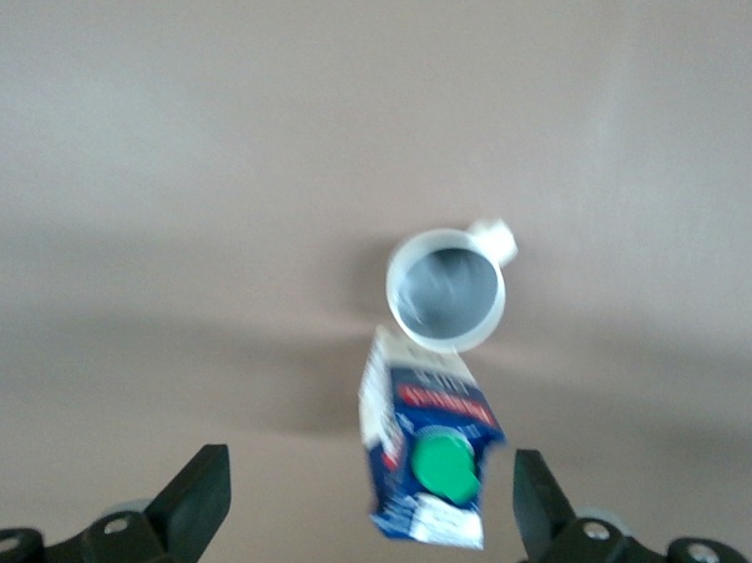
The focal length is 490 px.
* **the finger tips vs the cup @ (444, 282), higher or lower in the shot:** lower
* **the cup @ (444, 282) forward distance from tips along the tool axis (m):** 0.273
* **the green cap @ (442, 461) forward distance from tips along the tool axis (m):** 0.082
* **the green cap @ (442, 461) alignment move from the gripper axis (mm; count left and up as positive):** -30, -32
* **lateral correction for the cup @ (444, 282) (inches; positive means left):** -1.8
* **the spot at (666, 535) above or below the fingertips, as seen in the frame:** below
